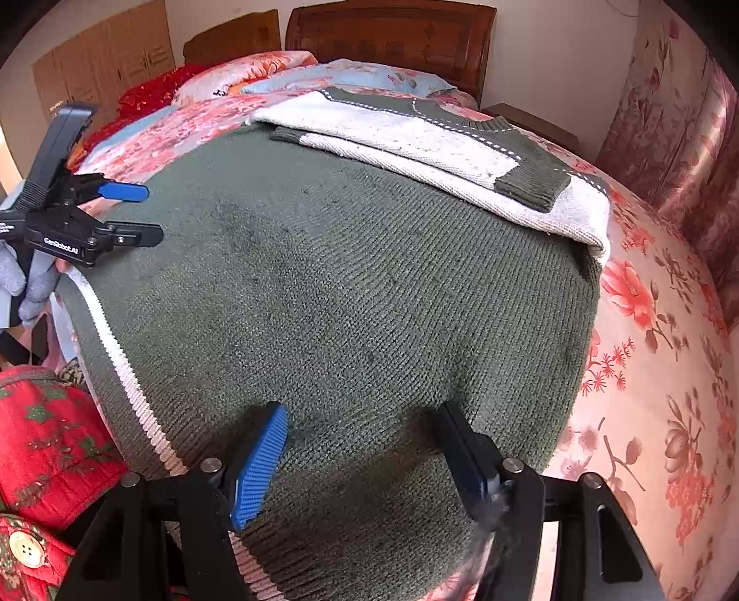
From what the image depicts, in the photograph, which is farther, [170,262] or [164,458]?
[170,262]

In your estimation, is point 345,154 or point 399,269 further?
point 345,154

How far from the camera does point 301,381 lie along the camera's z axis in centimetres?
12.4

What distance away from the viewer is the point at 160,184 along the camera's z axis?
24.5 centimetres

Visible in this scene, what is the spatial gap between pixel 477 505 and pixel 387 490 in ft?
0.148

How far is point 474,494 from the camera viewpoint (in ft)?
0.216

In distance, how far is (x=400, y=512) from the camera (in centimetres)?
9.1

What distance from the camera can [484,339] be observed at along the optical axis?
0.138m

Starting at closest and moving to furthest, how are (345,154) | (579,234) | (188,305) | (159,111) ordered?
1. (188,305)
2. (579,234)
3. (345,154)
4. (159,111)

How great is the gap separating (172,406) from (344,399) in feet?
0.280

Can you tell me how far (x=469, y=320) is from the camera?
0.476 feet

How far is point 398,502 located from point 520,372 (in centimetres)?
8.3

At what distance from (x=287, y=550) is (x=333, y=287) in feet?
0.417

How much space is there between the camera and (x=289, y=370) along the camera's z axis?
0.415ft

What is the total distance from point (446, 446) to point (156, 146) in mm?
588

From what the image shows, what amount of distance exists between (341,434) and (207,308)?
0.100m

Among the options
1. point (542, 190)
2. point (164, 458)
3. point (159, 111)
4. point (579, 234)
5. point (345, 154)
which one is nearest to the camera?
point (164, 458)

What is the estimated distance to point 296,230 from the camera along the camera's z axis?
0.604 feet

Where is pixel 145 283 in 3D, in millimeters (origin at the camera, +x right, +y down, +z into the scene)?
(-152, -15, 158)

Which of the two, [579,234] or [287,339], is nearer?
[287,339]

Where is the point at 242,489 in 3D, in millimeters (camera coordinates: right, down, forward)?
(-34, 50, 62)

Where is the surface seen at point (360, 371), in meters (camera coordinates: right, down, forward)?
(-0.004, 0.031, 0.127)

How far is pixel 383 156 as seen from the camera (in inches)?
9.55
